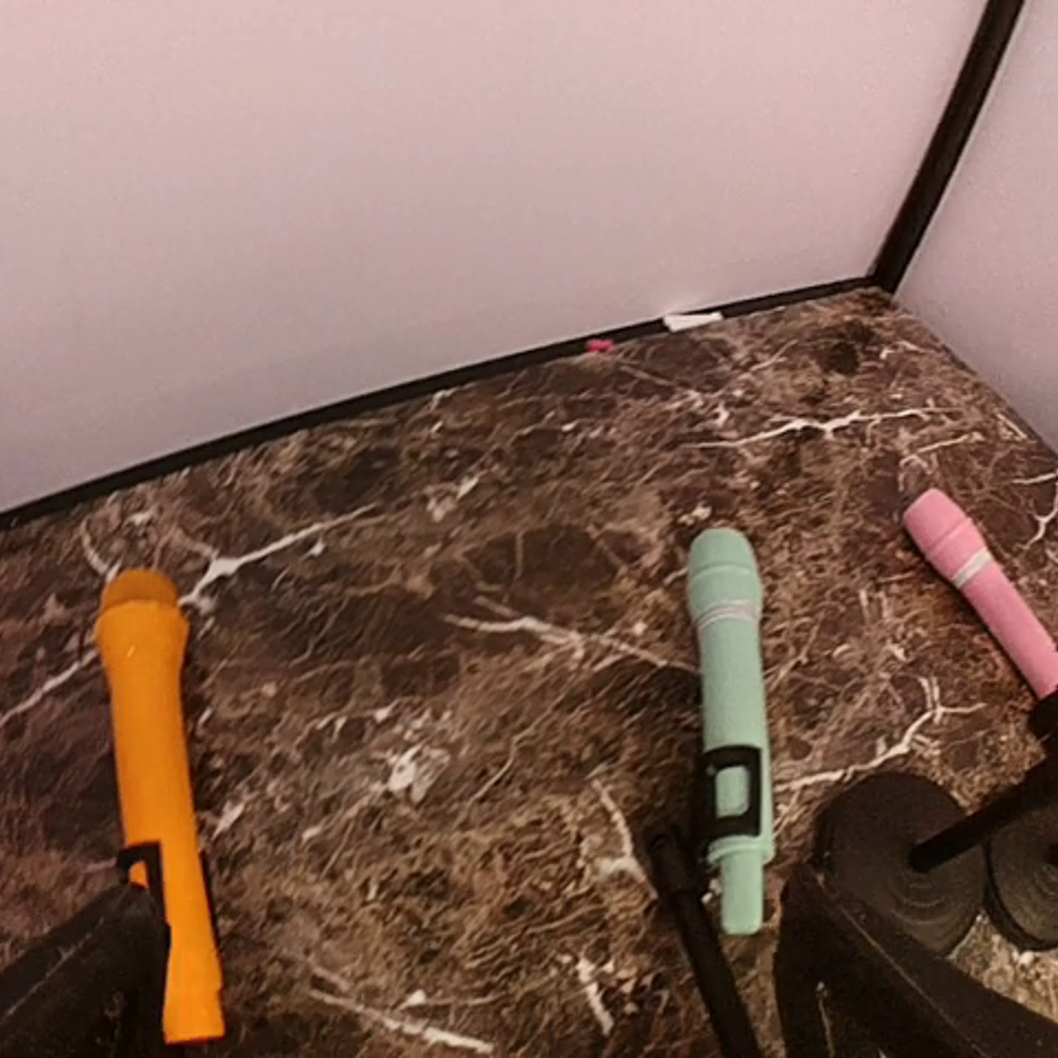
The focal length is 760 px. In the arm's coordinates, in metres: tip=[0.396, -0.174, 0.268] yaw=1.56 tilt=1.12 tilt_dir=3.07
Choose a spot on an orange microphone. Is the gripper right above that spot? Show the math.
Orange microphone: pixel (155, 794)
Where the gripper would land: (398, 1021)
Gap right in the image ≈ -0.110 m
Gap up in the image ≈ 0.086 m
Image right, in the arm's axes = (cos(yaw), sin(yaw)) = (cos(1.56), sin(1.56)) = (0.011, 1.000)
Image up, in the arm's axes = (-sin(yaw), cos(yaw)) = (-1.000, 0.011)
Move = gap right · image right + gap up · image up = -0.110 · (0.011, 1.000) + 0.086 · (-1.000, 0.011) = (-0.087, -0.109) m
New position = tip + move = (0.396, -0.174) + (-0.087, -0.109) = (0.309, -0.283) m
Distance to move = √((-0.087)² + (-0.109)²) = 0.139 m
Lined up (within 0.02 m)? 0.139 ≥ 0.02, so no
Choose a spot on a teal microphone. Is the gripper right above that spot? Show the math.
Teal microphone: pixel (728, 706)
Where the gripper would land: (398, 1021)
Gap right in the image ≈ 0.157 m
Gap up in the image ≈ 0.142 m
Image right, in the arm's axes = (cos(yaw), sin(yaw)) = (cos(1.56), sin(1.56)) = (0.011, 1.000)
Image up, in the arm's axes = (-sin(yaw), cos(yaw)) = (-1.000, 0.011)
Move = gap right · image right + gap up · image up = 0.157 · (0.011, 1.000) + 0.142 · (-1.000, 0.011) = (-0.140, 0.159) m
New position = tip + move = (0.396, -0.174) + (-0.140, 0.159) = (0.256, -0.015) m
Distance to move = √((-0.140)² + 0.159²) = 0.212 m
Lined up (within 0.02 m)? 0.212 ≥ 0.02, so no
